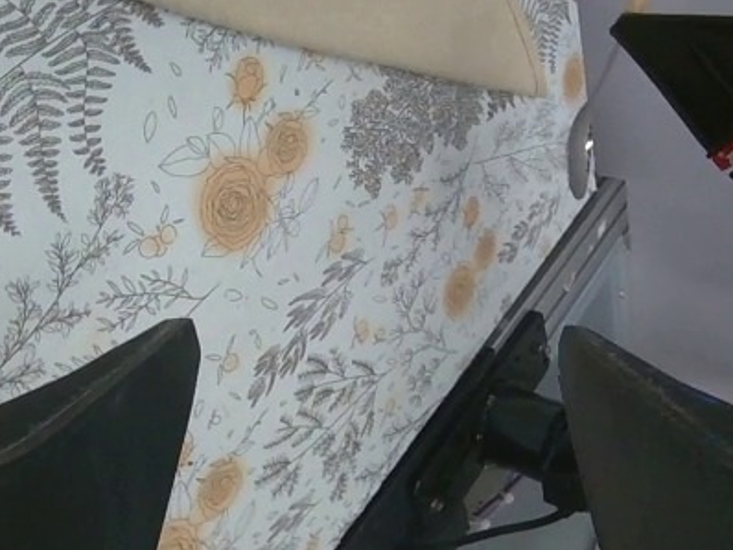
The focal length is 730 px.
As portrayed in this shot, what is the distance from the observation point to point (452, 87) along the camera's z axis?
45.1cm

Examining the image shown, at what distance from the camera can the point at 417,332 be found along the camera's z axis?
18.77 inches

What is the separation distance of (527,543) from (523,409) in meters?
0.242

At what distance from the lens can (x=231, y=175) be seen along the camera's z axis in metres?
0.328

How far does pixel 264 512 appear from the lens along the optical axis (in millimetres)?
393

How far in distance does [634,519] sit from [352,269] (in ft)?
1.020

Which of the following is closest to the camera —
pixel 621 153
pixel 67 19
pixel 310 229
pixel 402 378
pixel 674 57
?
pixel 67 19

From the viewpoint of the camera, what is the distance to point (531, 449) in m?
0.526

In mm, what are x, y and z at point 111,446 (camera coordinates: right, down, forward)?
(-37, 25, 105)

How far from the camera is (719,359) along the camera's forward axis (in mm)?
784

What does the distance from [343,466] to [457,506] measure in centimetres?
16.1

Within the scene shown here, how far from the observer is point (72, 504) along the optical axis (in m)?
0.093

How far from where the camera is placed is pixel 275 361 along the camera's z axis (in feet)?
1.233

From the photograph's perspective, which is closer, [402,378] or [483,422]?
[402,378]

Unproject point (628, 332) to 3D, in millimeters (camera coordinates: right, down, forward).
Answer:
(302, 66, 826)

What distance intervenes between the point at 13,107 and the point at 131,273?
0.080 metres

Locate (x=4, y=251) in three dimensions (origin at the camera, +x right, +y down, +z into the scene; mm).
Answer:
(-127, -8, 254)

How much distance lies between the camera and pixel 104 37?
0.267 metres

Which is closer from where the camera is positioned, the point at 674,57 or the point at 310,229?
the point at 674,57

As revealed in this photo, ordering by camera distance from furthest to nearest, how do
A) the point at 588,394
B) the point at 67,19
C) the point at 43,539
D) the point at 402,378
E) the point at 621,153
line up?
1. the point at 621,153
2. the point at 402,378
3. the point at 67,19
4. the point at 588,394
5. the point at 43,539

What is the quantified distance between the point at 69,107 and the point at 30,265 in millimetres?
59

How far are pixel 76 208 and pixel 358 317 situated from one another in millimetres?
190
